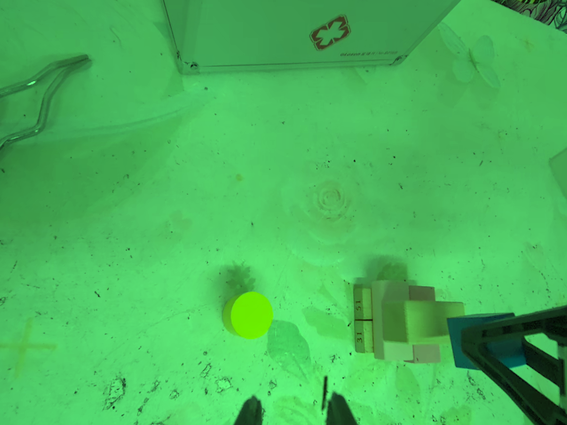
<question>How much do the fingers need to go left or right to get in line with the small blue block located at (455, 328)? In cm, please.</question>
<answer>Right: 10.7 cm.</answer>
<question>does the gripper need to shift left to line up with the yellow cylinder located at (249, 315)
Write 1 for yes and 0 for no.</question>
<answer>1</answer>
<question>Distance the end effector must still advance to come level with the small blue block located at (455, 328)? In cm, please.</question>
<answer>10.6 cm.</answer>
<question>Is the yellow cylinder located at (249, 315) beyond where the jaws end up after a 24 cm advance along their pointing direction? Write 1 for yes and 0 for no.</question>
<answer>0</answer>
